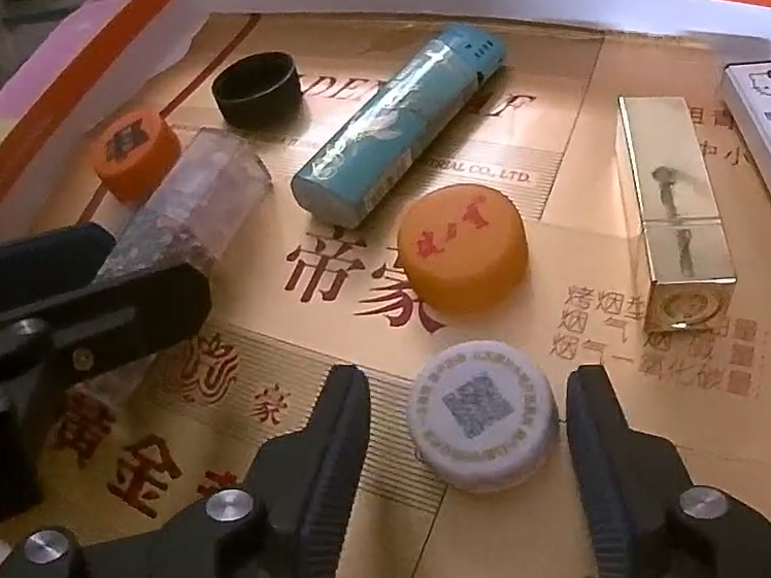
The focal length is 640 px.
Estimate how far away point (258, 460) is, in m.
0.089
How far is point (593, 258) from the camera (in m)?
0.149
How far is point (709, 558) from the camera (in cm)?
6.8
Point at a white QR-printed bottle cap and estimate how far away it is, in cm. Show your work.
Position in the image: (481, 416)
Edge pixels: (414, 438), (551, 392)
Span in the image = sqrt((551 - 414)^2 + (438 - 392)^2) = 145 px
True span ≈ 2.8 cm
Depth = focal length * true span / span in the image = 640 * 2.8 / 145 = 12.4 cm
